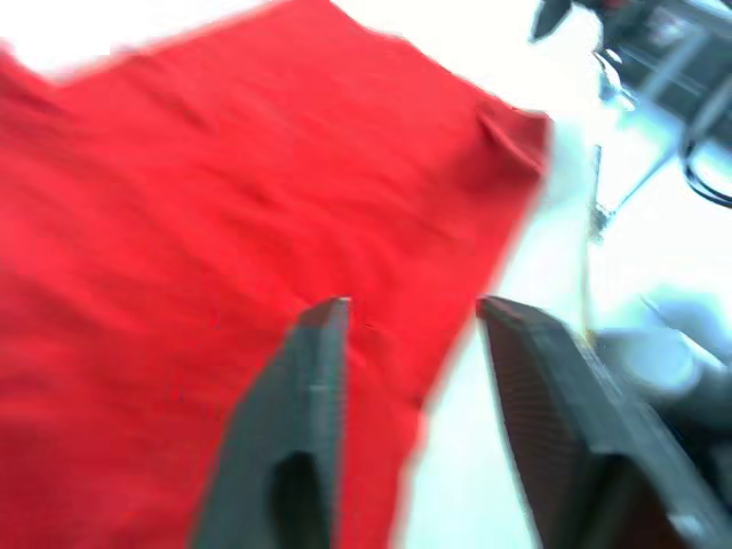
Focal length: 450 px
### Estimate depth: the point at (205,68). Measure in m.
Depth: 0.305 meters.

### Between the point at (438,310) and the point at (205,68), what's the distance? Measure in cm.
23.0 centimeters or so.

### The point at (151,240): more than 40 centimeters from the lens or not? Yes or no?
No.

